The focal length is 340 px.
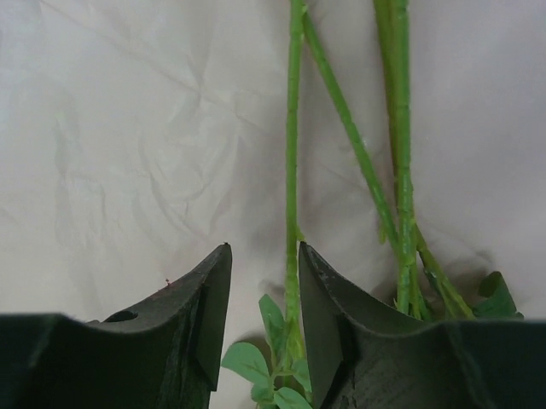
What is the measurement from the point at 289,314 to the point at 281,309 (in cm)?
1.7

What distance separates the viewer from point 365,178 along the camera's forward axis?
0.523 feet

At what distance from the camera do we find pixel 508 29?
0.446 feet

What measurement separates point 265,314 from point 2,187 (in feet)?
0.470

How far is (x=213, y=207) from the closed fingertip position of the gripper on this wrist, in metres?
0.036

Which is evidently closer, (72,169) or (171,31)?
(171,31)

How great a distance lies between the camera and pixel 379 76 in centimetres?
14.2

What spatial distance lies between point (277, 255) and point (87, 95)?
0.116 meters

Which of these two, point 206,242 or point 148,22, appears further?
point 206,242

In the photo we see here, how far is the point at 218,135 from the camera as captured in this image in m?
0.151

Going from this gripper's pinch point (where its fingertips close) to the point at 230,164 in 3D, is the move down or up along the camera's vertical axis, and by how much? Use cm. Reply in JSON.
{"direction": "up", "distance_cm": 4.0}

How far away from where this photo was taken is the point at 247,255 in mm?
177

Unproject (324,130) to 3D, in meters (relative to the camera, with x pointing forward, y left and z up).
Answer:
(0.151, -0.023, 0.035)

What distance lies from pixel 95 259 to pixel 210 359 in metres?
0.114

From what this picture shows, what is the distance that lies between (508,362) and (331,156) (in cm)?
13.0

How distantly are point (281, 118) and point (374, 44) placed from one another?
1.91 inches

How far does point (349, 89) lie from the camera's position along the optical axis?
0.143 metres

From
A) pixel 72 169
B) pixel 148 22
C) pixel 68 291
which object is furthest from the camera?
pixel 68 291

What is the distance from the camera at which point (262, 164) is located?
0.157 meters

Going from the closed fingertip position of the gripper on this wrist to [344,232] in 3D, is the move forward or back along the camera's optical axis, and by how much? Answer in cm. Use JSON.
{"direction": "forward", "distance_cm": 2.2}

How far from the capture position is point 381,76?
0.466 ft

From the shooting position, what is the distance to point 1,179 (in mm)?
157

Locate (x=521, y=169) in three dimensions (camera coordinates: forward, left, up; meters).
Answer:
(0.160, -0.121, 0.018)

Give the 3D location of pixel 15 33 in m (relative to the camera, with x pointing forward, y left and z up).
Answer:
(0.133, 0.103, 0.070)

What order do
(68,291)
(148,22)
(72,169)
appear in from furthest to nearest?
1. (68,291)
2. (72,169)
3. (148,22)

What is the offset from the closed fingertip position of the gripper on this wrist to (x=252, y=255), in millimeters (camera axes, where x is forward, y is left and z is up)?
(28, 7, -5)

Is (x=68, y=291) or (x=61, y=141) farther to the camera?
(x=68, y=291)
